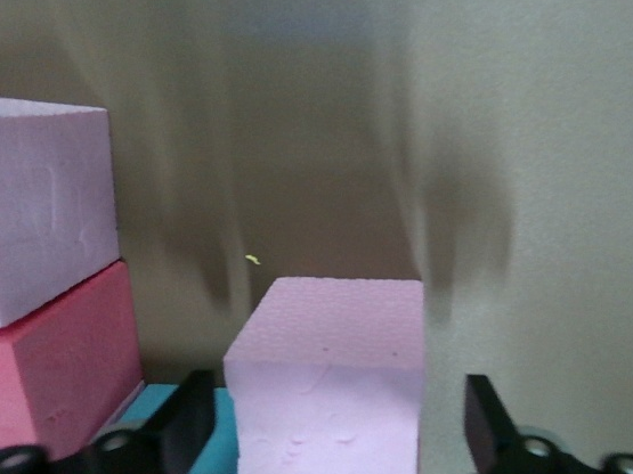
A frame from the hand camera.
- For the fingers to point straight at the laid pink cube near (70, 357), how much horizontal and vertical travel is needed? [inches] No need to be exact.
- 4 inches to the left and 1 inch up should do it.
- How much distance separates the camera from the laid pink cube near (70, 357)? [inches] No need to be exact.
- I'd say 6 inches.
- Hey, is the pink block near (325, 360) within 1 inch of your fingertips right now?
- No.
